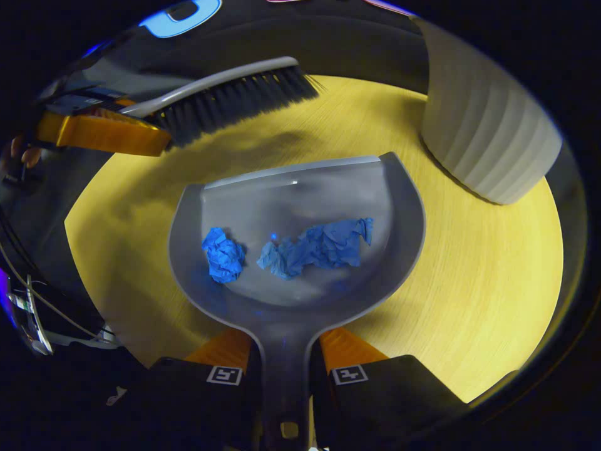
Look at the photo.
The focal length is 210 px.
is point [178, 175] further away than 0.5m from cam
No
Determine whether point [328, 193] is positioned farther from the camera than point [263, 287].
Yes
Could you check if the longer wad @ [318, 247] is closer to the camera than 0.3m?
Yes
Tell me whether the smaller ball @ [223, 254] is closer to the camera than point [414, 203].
No
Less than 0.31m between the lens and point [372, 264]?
Yes
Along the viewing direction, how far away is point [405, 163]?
About 0.208m.
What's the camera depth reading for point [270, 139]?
Somewhere near 0.254m.
